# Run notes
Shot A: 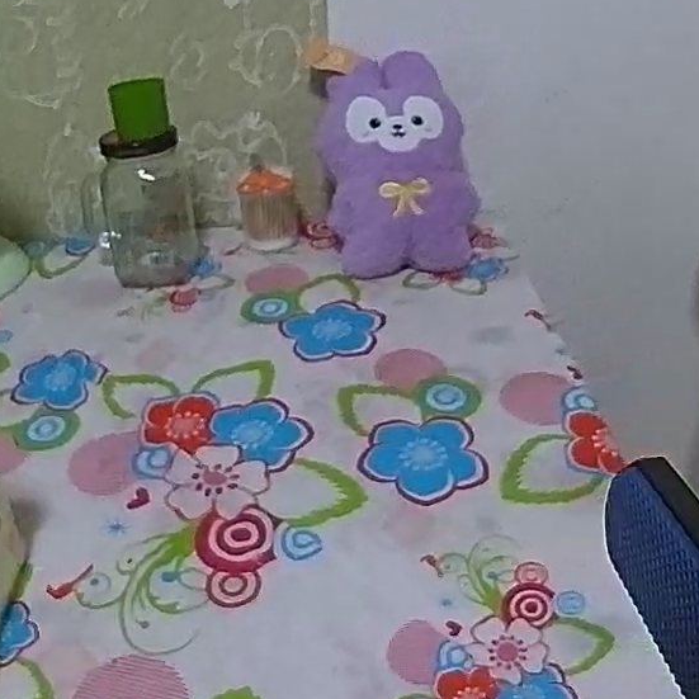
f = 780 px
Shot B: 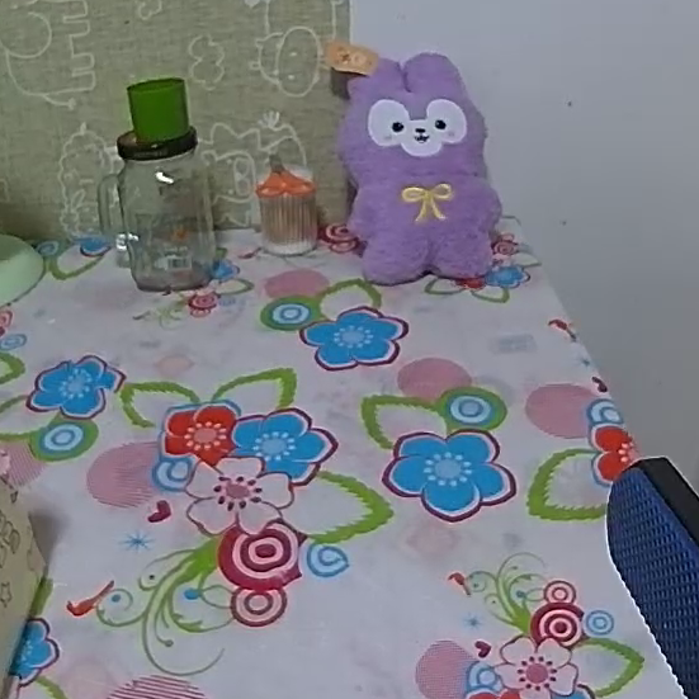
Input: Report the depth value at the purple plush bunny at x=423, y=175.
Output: 0.683 m
